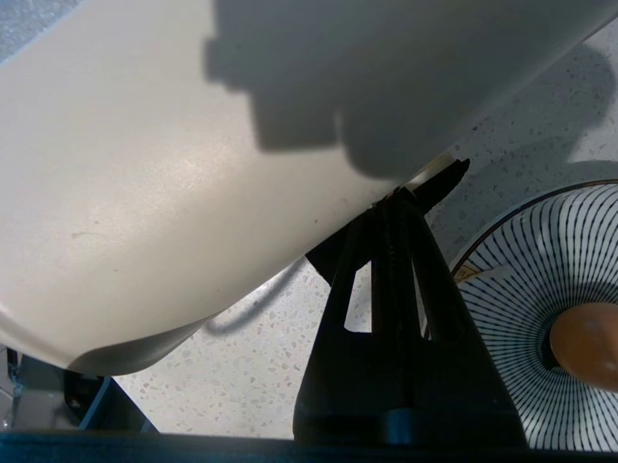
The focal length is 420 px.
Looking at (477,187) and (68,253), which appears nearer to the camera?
(68,253)

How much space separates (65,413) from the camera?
0.901 metres

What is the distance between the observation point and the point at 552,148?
0.680 ft

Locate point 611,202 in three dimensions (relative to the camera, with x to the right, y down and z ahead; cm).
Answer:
(14.6, -1.4, 18.8)

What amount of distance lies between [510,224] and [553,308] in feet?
0.184

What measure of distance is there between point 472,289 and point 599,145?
102 millimetres

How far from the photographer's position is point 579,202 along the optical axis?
190mm

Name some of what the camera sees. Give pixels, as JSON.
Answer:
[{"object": "black lever", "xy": [445, 181]}]

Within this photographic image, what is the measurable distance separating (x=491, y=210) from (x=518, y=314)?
57mm

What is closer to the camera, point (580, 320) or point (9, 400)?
point (580, 320)

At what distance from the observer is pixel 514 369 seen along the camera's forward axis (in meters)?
0.217

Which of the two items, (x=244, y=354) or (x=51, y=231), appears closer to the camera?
(x=51, y=231)

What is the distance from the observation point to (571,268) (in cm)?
20.2

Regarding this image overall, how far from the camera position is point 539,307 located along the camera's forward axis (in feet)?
0.682

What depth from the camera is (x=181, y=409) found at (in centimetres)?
24.6

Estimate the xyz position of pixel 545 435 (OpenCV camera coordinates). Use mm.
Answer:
(134, 116, 223)

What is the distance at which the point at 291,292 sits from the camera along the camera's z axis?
0.227m

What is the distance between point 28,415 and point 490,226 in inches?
40.75
